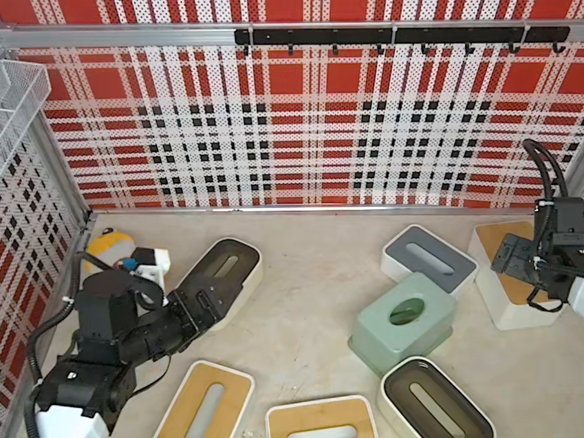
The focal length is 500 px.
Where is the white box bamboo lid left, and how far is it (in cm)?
(198, 430), 88.6 cm
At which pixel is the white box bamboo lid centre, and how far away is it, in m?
(336, 434), 0.873 m
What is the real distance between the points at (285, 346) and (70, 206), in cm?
64.0
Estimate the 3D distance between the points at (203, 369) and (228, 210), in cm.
49.5
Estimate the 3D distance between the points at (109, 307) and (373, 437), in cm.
48.8
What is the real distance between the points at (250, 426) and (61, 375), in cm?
43.1
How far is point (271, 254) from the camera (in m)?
1.090
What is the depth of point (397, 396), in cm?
86.2
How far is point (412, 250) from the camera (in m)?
1.099
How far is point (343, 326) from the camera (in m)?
1.023
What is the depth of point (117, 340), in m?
0.564
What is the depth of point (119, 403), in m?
0.548
